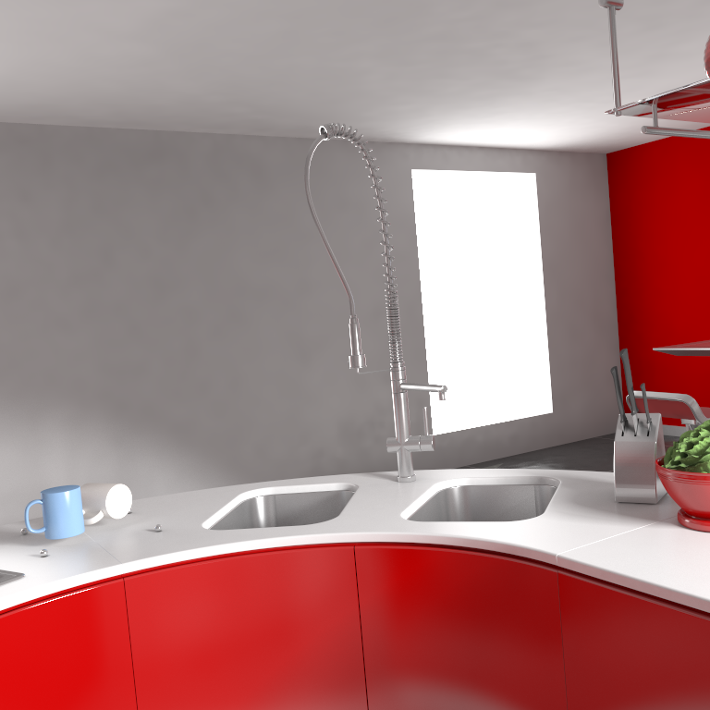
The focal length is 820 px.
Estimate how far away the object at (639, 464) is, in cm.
178.2
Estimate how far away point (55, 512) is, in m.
1.731
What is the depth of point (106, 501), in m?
1.855
